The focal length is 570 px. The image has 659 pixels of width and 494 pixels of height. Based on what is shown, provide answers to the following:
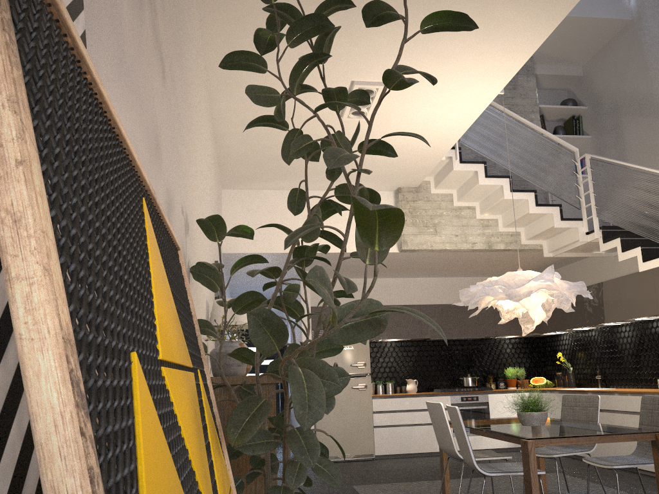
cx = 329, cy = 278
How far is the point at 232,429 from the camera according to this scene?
1.64 meters

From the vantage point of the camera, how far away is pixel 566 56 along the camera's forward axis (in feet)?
26.2

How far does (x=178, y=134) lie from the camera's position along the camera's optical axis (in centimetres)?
251

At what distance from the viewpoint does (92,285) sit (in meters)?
0.55

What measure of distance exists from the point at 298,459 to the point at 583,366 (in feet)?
25.0

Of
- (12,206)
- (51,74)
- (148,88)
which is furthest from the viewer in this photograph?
(148,88)

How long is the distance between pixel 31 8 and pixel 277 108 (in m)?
1.76

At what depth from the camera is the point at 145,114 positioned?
168 centimetres

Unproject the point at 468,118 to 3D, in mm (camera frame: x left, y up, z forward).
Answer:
(-1332, 1527, 5447)

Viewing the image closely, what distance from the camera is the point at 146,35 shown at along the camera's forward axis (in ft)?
5.59

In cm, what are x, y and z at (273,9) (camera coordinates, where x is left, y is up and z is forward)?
(24, 113, 241)

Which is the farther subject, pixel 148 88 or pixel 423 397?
pixel 423 397

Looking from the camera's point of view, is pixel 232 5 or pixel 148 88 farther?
pixel 232 5

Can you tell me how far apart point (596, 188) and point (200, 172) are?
4.69 m

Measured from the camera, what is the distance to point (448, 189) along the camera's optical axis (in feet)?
24.2

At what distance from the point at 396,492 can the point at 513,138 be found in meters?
4.18

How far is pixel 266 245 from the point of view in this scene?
713cm

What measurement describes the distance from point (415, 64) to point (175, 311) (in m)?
3.79

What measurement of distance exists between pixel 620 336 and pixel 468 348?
2371 millimetres

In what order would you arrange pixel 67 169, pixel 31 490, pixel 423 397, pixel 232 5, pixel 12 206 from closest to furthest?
pixel 12 206 → pixel 31 490 → pixel 67 169 → pixel 232 5 → pixel 423 397

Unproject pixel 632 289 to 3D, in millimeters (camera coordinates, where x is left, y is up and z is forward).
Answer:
(-3559, -134, 6684)

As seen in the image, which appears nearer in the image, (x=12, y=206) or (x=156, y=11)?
(x=12, y=206)

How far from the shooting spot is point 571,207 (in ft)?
24.8
